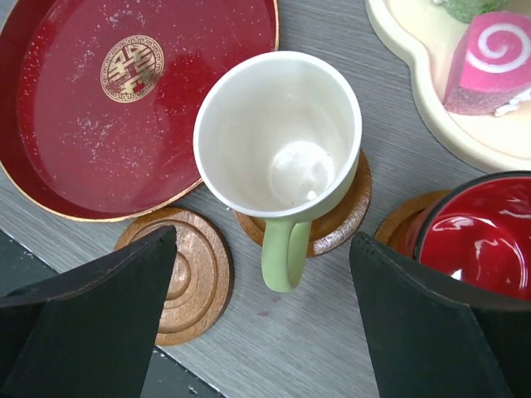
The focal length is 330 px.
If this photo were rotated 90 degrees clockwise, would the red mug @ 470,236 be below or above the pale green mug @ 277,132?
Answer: below
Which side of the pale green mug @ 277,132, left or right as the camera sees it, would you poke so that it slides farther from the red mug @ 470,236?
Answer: right
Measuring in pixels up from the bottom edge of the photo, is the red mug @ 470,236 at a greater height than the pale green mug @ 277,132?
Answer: no
